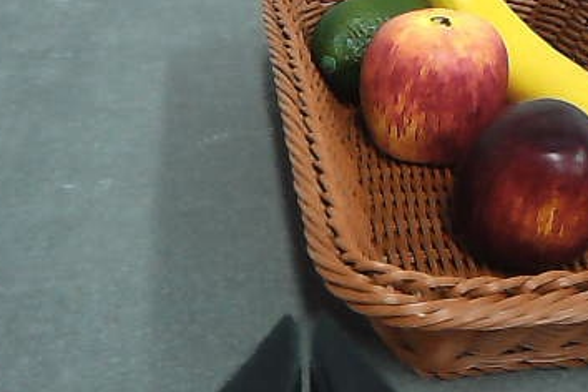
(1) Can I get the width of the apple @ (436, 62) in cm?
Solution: The width of the apple @ (436, 62) is 6.6 cm.
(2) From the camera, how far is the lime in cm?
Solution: In this image, the depth of the lime is roughly 39.9 cm.
